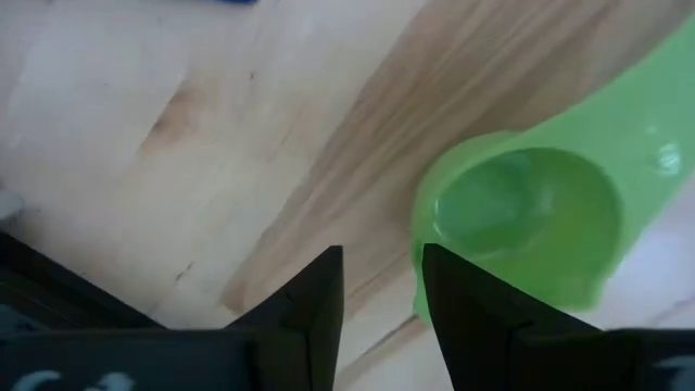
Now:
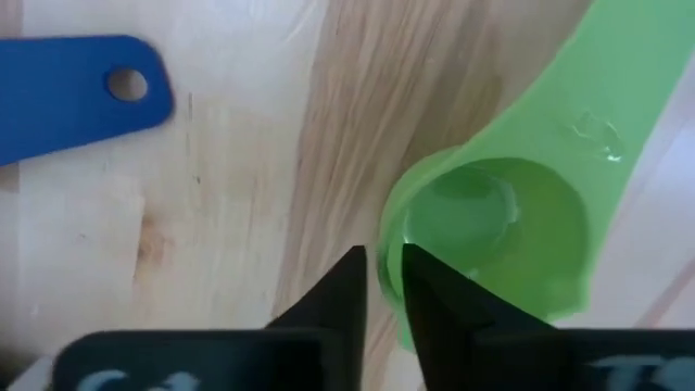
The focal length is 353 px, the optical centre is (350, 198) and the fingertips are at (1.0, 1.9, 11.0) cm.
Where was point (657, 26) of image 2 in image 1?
out of view
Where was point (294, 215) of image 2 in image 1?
[328, 151]
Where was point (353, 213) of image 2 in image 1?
[384, 171]
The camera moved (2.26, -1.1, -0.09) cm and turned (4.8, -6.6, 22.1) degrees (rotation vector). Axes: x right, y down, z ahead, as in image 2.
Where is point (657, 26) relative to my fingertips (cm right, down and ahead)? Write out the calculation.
Same point in image 1: out of view, so can't triangulate
Estimated depth: about 9.3 cm
Right of the camera = (x - centre x) * depth / focal length = (657 - 350) * 9.3 / 353 = 8.1 cm
Down from the camera = (y - centre y) * depth / focal length = (26 - 198) * 9.3 / 353 = -4.5 cm
Offset = (right, down, depth) - fingertips = (8.1, -4.5, 9.3) - (1.0, 1.9, 11.0) = (7.1, -6.4, -1.7) cm
Would the fingertips close on that exact spot? no
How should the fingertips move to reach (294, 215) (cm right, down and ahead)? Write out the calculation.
Same point in image 1: (328, 151)
Lens distortion: small
Corrected for the turn = (328, 151) rotated by (-4.8, 6.6, -22.1) degrees = (357, 184)
Disparity in x = 357 - 294 = 63 px
Pixels from centre = 357 - 350 = 7 px
Depth = (focal length * move right - pixels from centre * move ahead) / disparity = (353 * 2.26 - 7 * (-0.09)) / 63 = (797.78 - (-0.63)) / 63 = 798.41 / 63 = 12.7 cm
Right of the camera = (x - centre x) * depth / focal length = (294 - 350) * 12.7 / 353 = -2.0 cm
Down from the camera = (y - centre y) * depth / focal length = (215 - 198) * 12.7 / 353 = 0.6 cm
Offset = (right, down, depth) - fingertips = (-2.0, 0.6, 12.7) - (1.0, 1.9, 11.0) = (-3.0, -1.3, 1.7) cm
Would the fingertips close on that exact spot? no
